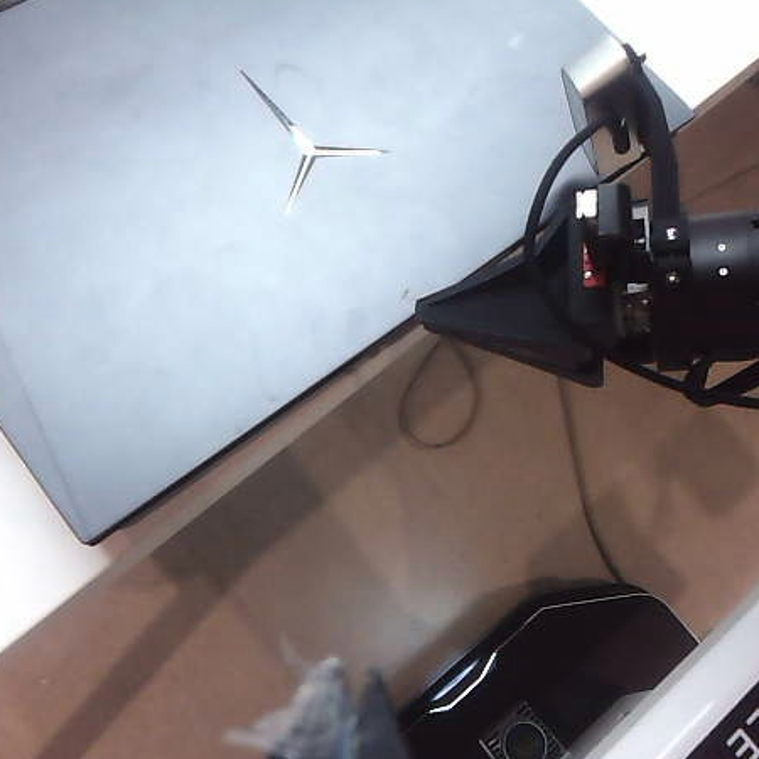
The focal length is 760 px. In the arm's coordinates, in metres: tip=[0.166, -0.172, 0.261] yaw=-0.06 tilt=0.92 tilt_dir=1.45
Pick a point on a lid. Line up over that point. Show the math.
Lid: pixel (172, 272)
Going straight down, the gripper lands at: (348, 714)
Offset right in the picture: about -0.091 m
Offset up in the picture: about 0.182 m
Picture right, in the arm's axes = (cos(yaw), sin(yaw)) = (cos(-0.06), sin(-0.06)) = (0.998, -0.060)
Picture up, in the arm's axes = (-sin(yaw), cos(yaw)) = (0.060, 0.998)
Move = offset right * picture right + offset up * picture up = -0.091 * (0.998, -0.060) + 0.182 * (0.060, 0.998) = (-0.080, 0.187) m
Goal = tip + move = (0.166, -0.172) + (-0.080, 0.187) = (0.086, 0.015) m
Length of the move = sqrt((-0.080)^2 + 0.187^2) = 0.203 m
Lined up before the move (within 0.02 m)? 0.203 >= 0.02, so no
